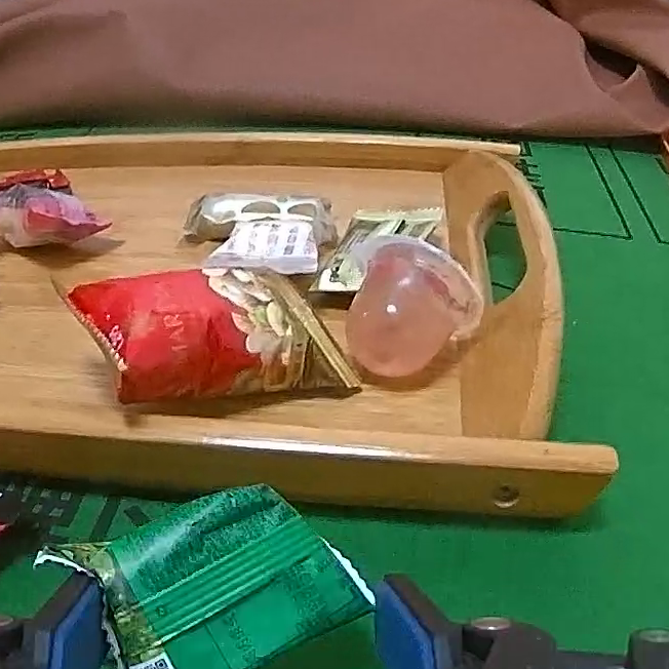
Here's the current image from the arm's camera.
(1) Would it be false to say the green snack packet near x=224, y=600 is to the right of the pink jelly cup from the camera's view?
A) no
B) yes
Solution: B
(2) For a vector drawn from the pink jelly cup to the green snack packet near x=224, y=600 in image coordinates, does its horizontal component point right or left?
A) right
B) left
Solution: B
